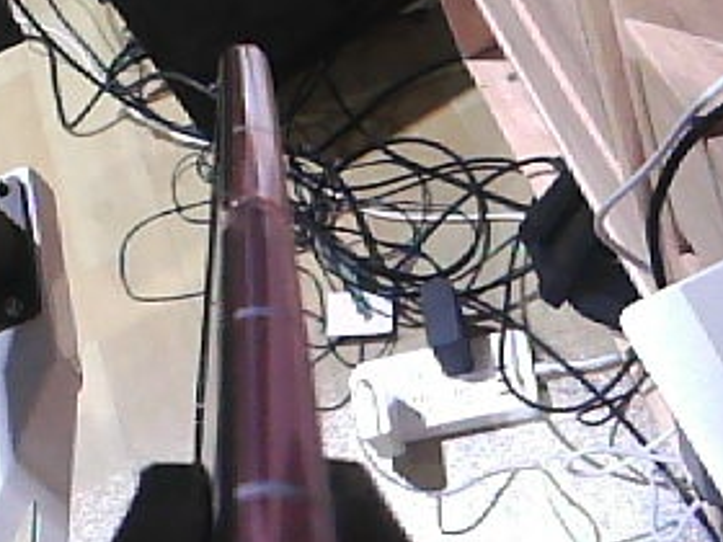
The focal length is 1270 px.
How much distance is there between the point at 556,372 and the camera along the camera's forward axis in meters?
1.290

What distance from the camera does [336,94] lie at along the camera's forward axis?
1555 mm

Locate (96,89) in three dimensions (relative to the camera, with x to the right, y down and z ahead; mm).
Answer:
(-361, -250, 1718)

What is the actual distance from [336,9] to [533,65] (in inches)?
28.72

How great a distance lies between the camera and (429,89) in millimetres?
1526

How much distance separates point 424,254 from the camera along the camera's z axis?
1.410 m

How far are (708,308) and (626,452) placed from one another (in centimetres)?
84.2

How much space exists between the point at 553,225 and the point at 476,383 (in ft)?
0.665

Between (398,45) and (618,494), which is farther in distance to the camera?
(398,45)

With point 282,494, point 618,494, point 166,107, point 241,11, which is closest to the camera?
point 282,494

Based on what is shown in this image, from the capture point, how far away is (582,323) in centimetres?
130.5

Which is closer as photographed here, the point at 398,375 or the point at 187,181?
the point at 398,375

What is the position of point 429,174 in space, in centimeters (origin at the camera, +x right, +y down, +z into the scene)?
(7.8, -11.1, 146.5)

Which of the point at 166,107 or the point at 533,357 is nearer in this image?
the point at 533,357

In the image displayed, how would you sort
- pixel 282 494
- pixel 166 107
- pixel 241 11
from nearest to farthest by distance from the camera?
pixel 282 494, pixel 241 11, pixel 166 107

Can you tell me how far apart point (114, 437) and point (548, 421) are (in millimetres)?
482

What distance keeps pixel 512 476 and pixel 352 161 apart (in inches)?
17.24

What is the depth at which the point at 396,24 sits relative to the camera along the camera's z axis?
5.192 feet

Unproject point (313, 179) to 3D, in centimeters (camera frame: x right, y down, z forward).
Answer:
(-5.6, -10.9, 151.1)

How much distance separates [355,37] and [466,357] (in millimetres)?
478

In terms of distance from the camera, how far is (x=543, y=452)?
49.72 inches

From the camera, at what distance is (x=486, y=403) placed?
1.288m

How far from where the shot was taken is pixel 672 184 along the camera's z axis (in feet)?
1.662
